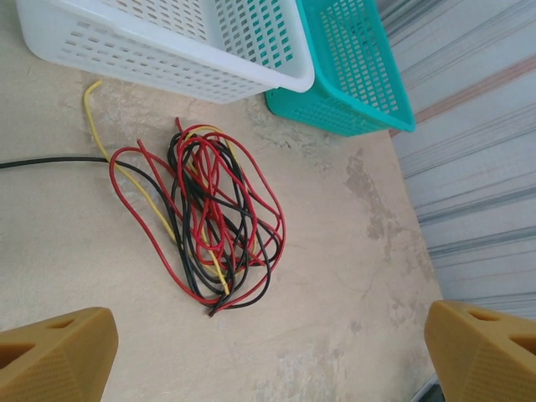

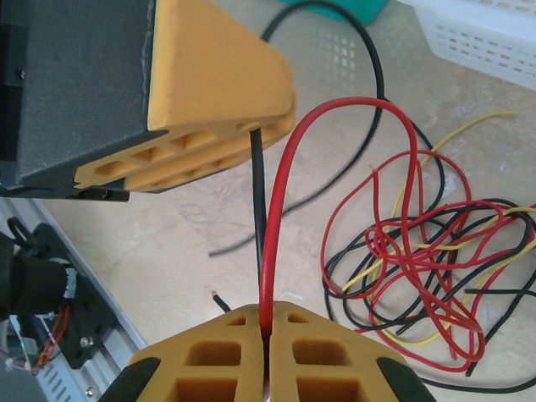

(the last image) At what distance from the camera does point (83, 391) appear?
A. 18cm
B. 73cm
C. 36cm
C
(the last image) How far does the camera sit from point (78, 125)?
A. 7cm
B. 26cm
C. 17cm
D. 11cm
A
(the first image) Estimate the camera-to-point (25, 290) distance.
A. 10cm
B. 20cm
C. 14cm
B
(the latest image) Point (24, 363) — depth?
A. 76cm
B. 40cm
B
